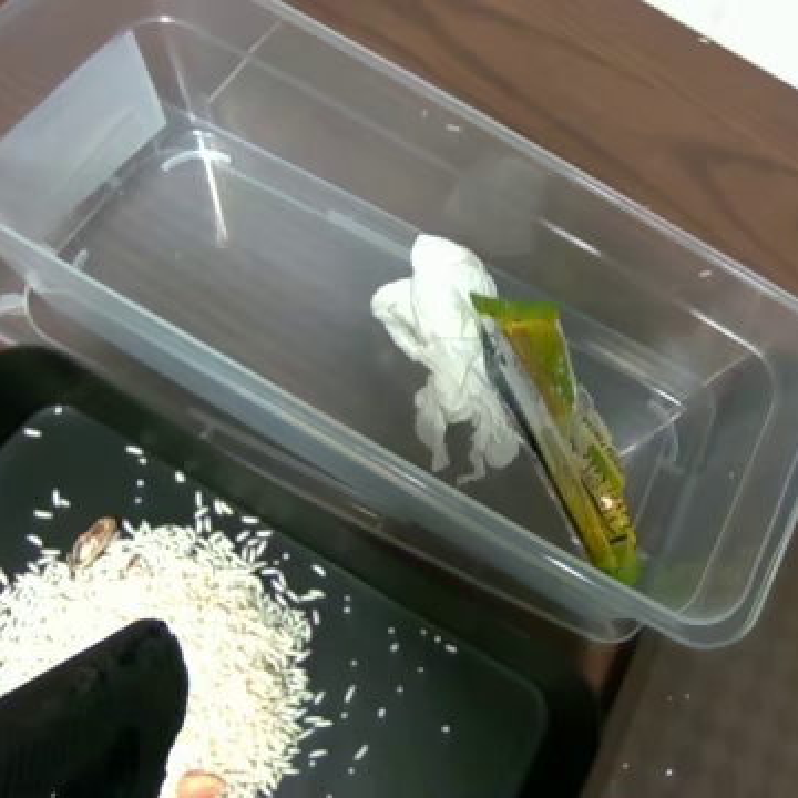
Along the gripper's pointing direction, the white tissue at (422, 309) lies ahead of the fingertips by 22.6 cm.
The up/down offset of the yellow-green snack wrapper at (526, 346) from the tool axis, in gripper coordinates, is 4.3 cm down.
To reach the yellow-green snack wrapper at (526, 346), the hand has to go right.
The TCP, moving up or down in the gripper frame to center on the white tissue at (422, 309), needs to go 3.0 cm down.
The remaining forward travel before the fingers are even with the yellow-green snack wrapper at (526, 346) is 21.5 cm.
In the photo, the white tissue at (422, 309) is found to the left of the gripper.
